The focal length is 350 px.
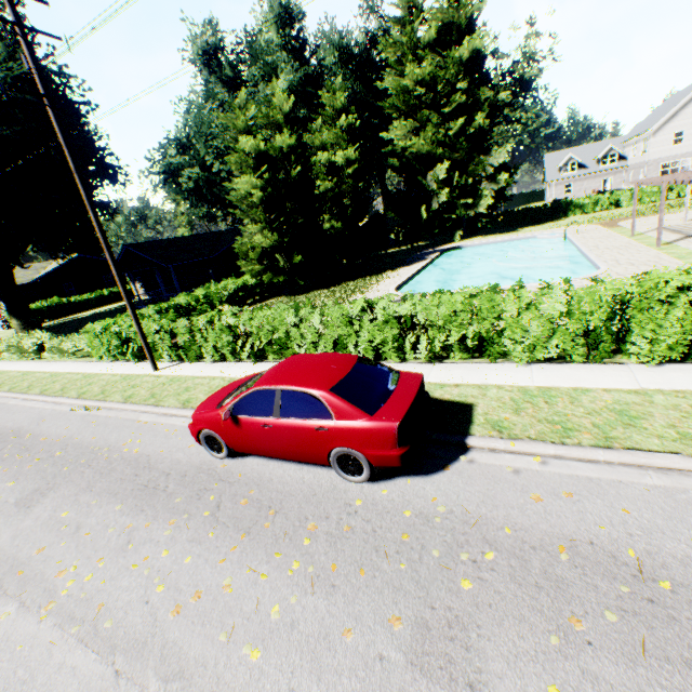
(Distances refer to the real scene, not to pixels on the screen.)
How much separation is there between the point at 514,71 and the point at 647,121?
28.5m

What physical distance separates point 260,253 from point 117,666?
71.9ft

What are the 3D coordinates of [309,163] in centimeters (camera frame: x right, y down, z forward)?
(-258, -1296, 2461)

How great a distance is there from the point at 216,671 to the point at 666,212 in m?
40.3

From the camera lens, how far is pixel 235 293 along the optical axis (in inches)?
915

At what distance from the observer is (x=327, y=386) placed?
18.1ft

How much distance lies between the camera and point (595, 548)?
3895 mm

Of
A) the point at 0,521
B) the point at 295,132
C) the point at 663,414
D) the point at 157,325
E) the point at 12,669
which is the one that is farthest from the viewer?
the point at 295,132

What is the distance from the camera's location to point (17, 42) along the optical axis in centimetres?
2094

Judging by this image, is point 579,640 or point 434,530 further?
point 434,530

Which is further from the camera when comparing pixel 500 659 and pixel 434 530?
pixel 434 530

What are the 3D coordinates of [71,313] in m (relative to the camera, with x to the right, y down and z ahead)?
(-34.51, -4.15, 43.56)

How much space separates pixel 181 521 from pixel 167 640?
6.09ft

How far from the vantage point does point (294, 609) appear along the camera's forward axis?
153 inches

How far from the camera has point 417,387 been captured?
5.73m

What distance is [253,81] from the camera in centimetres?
3553

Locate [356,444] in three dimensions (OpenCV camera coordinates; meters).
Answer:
(0.16, 1.50, 5.23)

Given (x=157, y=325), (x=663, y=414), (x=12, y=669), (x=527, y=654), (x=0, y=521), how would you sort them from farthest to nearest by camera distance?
(x=157, y=325) → (x=0, y=521) → (x=663, y=414) → (x=12, y=669) → (x=527, y=654)

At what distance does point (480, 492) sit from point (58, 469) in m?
8.82

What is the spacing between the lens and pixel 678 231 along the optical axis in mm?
20016

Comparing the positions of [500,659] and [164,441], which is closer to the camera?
[500,659]

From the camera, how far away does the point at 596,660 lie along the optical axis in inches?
118

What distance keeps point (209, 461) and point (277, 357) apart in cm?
501
